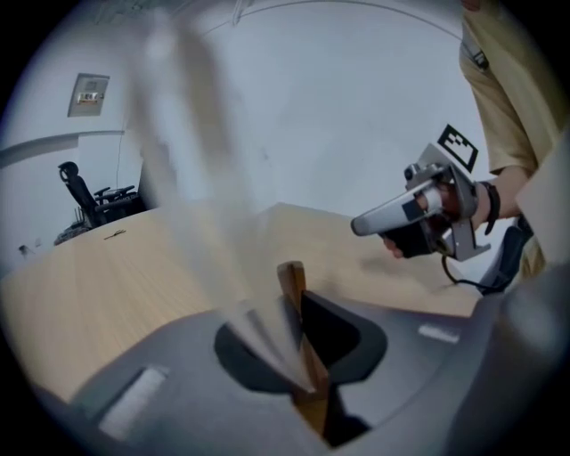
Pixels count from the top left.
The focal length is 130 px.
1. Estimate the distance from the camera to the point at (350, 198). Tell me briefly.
Around 53.4 cm.
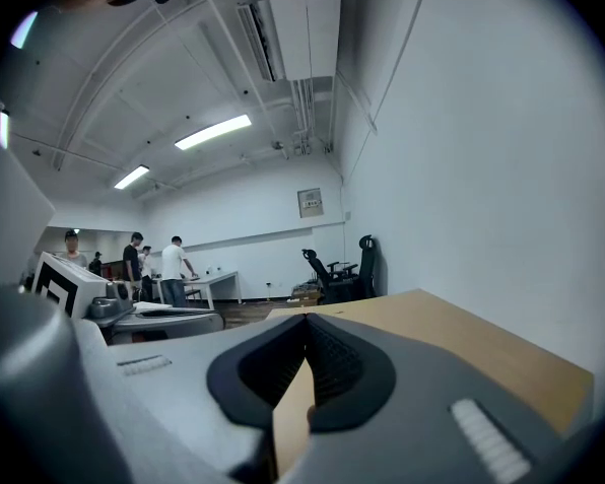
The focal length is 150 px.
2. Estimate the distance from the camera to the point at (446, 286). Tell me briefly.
Around 57.9 cm.
